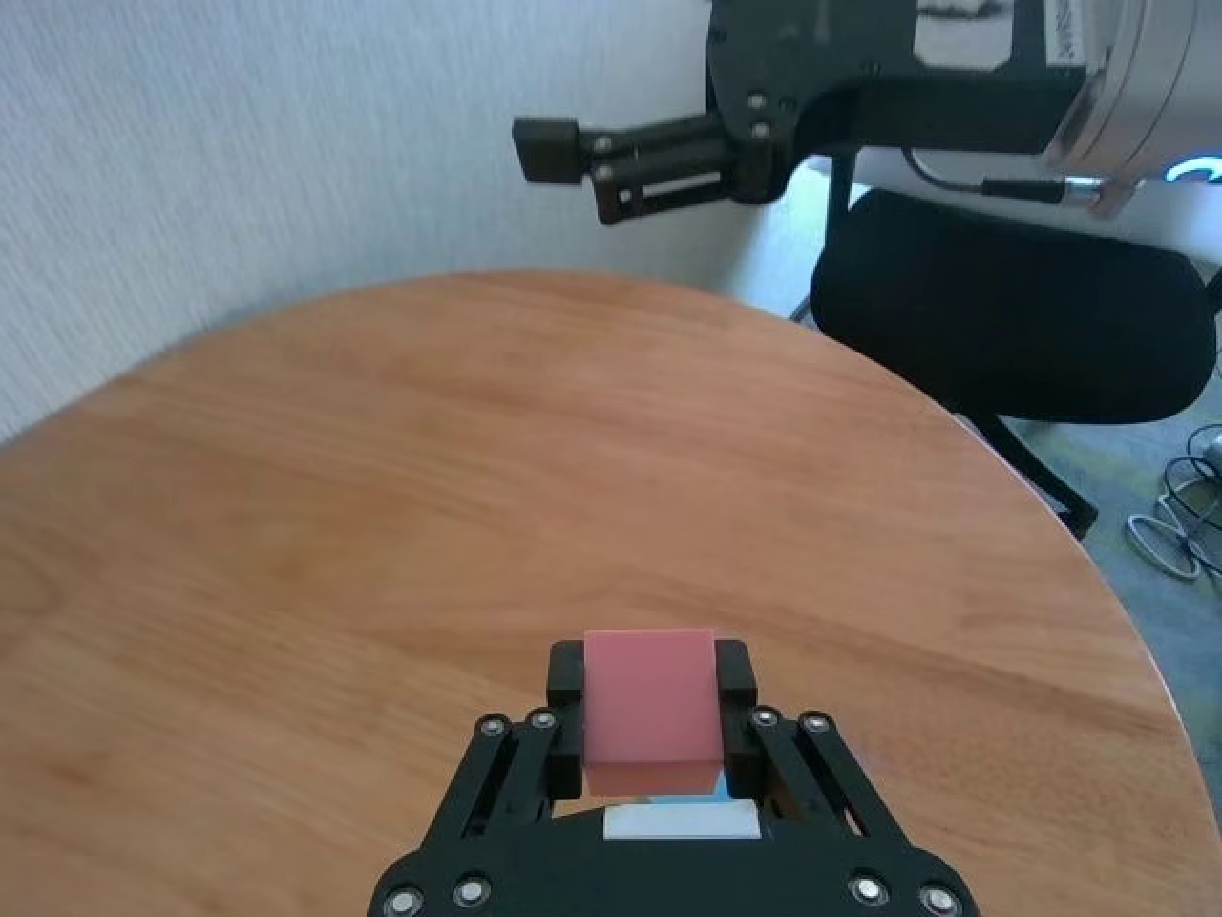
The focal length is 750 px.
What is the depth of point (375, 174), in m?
0.563
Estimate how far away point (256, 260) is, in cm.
50.9
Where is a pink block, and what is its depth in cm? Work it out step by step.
Location: (652, 679)
Endpoints: (585, 712), (718, 712)
Size in pixels = 718 - 585 = 133 px
Real size ≈ 2.8 cm
Distance from the camera = focal length × real size / size in pixels = 750 × 2.8 / 133 = 15.8 cm
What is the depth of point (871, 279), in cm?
108.0
